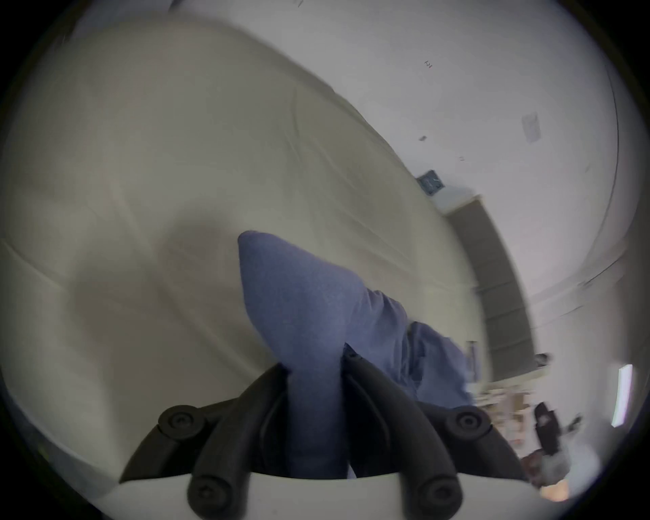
Need depth of pixel (371, 94) from the camera.
A: 319.7cm B: 149.3cm C: 69.8cm
C
What is the depth value of pixel (267, 114)?
A: 34.9cm B: 50.4cm C: 24.1cm D: 72.9cm
C
Would you say pixel (168, 260) lies more than 7cm from where the camera is?
A: No B: Yes
B
Could you check which is nearer to the camera, pixel (394, 238) or pixel (222, 159)?
A: pixel (394, 238) B: pixel (222, 159)
B
Camera-to-pixel (204, 137) range?
A: 30.6cm B: 15.5cm
B
